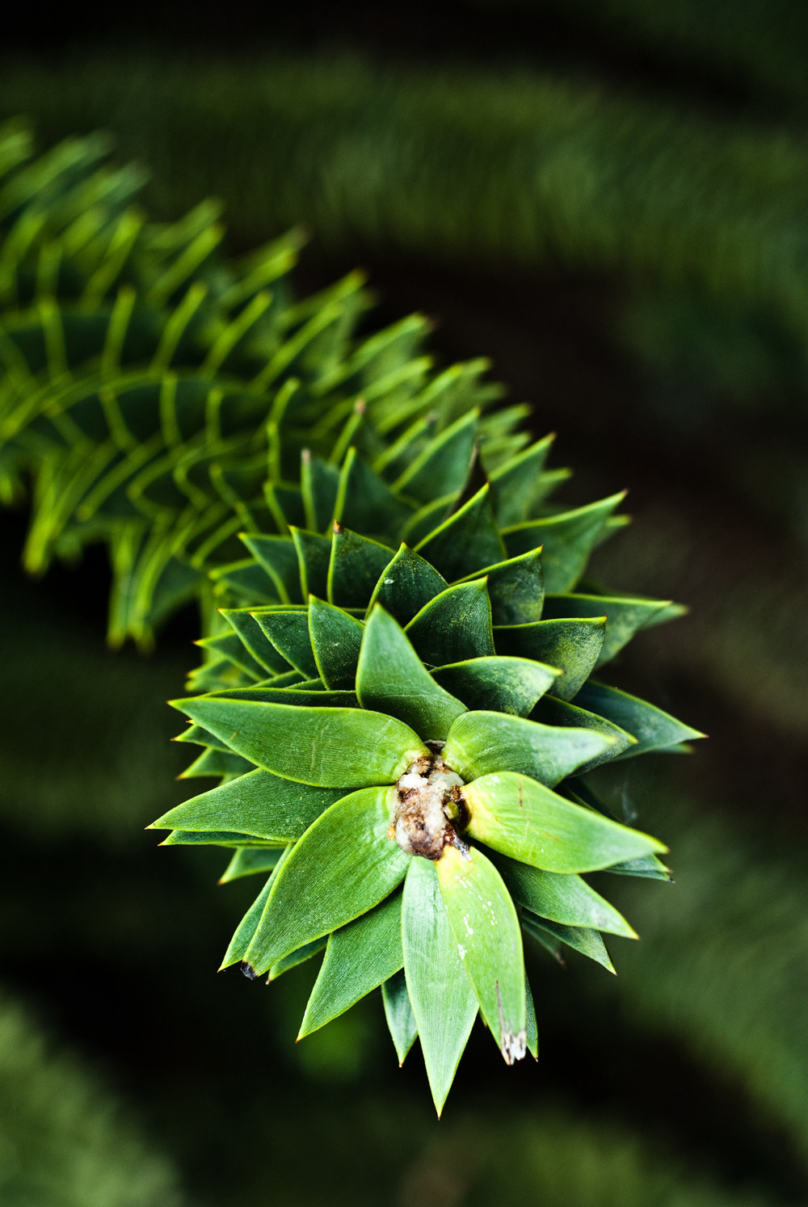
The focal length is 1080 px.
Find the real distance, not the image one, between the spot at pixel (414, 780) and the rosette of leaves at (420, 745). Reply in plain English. 0.5 cm or so.
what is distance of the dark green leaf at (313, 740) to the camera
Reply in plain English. Close to 14.3 cm.
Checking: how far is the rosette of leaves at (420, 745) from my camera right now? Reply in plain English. Maybe 14.7 cm.
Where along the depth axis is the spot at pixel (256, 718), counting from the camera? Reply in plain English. It's roughly 14.0 cm from the lens.
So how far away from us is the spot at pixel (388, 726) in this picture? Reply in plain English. Roughly 14.4 cm from the viewpoint.
